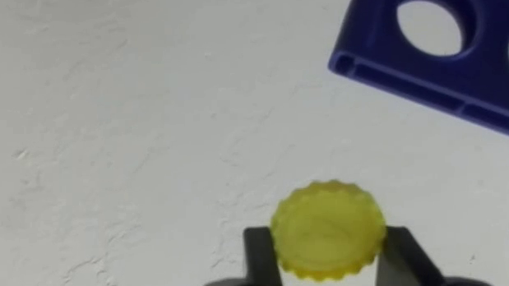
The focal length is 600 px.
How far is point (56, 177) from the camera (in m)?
0.28
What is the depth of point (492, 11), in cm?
17.9
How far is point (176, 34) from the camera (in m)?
0.31
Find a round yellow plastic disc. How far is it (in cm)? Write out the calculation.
Location: (328, 221)
Opposite edges: (325, 182), (330, 278)
Size in the image = √((330 - 325)² + (278 - 182)²) = 96 px
True size ≈ 2.8 cm
Depth = focal length × true size / size in the image = 600 × 2.8 / 96 = 17.5 cm
